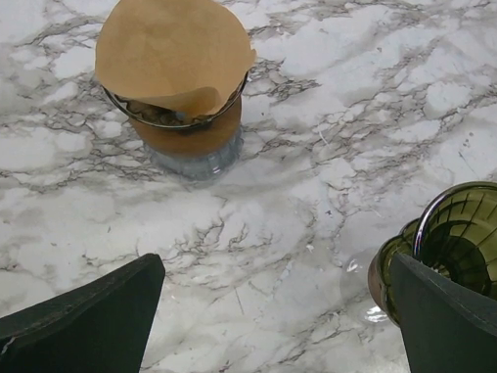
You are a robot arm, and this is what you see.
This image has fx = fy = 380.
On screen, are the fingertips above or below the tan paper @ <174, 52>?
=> Below
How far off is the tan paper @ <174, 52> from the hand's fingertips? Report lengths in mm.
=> Roughly 234 mm
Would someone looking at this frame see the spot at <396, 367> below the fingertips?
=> Yes
